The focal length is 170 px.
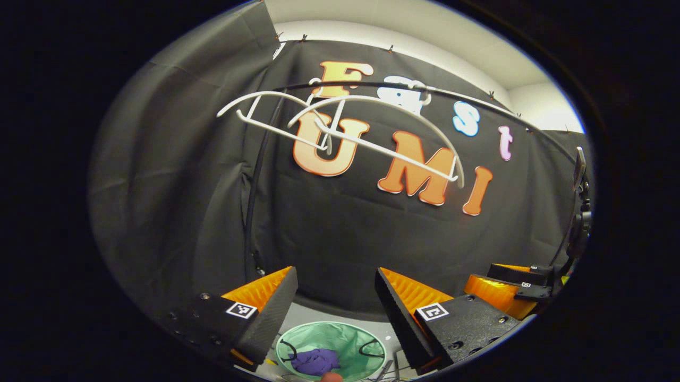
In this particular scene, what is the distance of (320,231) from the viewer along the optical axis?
77.4 cm

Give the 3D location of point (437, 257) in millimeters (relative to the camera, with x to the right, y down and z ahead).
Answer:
(523, 389, 738)

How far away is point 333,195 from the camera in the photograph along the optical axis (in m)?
0.74

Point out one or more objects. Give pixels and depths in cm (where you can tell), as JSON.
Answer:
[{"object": "green laundry hamper", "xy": [340, 334]}, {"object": "clothes", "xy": [314, 362]}, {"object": "curved black rail", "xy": [382, 84], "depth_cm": 27.4}]

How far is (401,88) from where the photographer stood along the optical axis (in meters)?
0.26

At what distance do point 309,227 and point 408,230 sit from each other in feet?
1.54

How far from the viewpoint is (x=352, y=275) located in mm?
793

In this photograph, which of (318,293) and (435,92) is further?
(318,293)

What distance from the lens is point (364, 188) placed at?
2.364 ft

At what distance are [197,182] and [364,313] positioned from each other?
123.0 cm

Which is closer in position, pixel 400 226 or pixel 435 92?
pixel 435 92

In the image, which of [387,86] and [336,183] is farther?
[336,183]

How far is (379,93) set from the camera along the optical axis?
64.8 cm

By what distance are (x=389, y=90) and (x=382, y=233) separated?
0.77 m

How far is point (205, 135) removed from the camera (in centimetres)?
47.3

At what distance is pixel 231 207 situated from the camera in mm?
701

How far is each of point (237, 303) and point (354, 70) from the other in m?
0.97

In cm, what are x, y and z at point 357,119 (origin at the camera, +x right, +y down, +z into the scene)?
(7.7, -36.5, 66.6)
